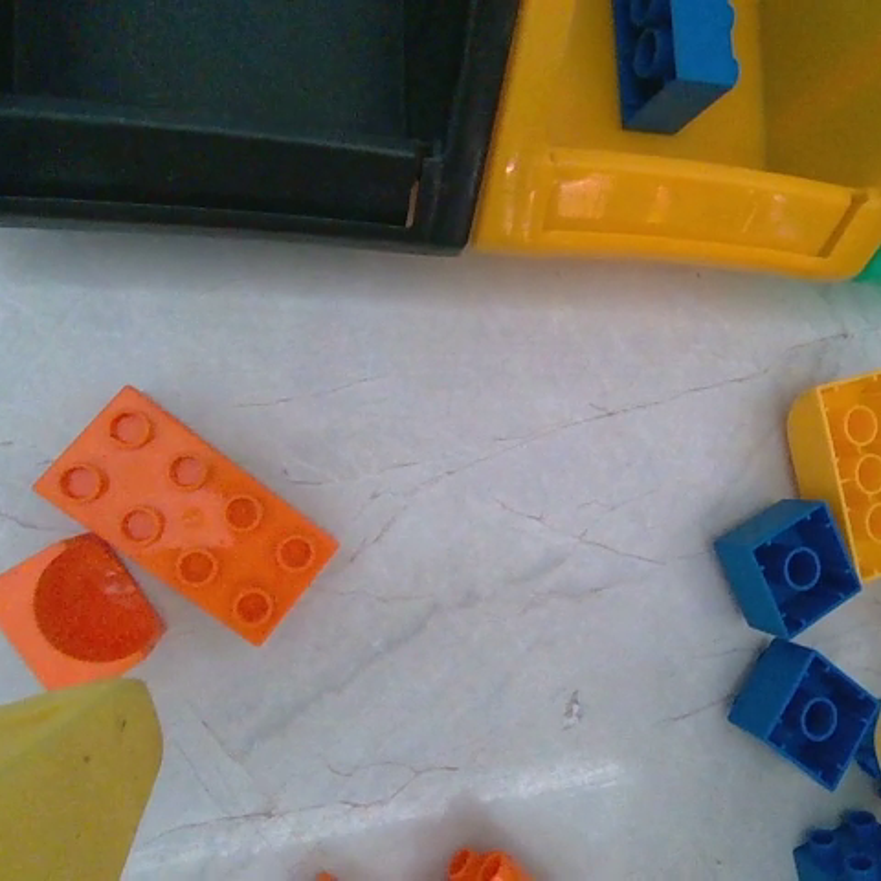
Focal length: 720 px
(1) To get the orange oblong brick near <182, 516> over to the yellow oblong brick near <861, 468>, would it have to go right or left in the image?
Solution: right
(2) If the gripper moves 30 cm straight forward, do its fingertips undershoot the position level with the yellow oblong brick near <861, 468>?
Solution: no
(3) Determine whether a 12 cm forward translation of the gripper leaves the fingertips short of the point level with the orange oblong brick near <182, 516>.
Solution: no
